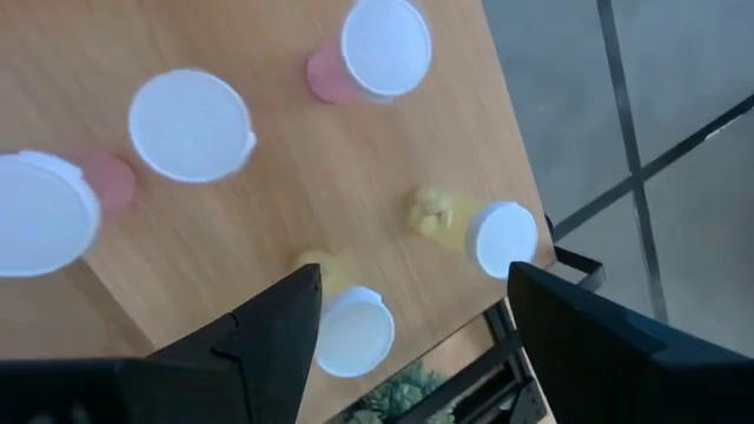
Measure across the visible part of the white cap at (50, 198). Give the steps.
True span ≈ 2.6 cm
Endpoints: (50, 154), (50, 271)
Span in pixels = 271 − 154 = 117 px
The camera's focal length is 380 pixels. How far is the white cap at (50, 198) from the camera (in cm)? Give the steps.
Depth = focal length × true span ÷ span in pixels = 380 × 2.6 ÷ 117 = 8.4 cm
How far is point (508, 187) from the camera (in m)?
0.204
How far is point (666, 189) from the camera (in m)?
1.842
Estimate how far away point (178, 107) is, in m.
0.087
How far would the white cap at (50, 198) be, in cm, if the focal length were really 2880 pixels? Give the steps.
Depth = focal length × true span ÷ span in pixels = 2880 × 2.6 ÷ 117 = 64.0 cm
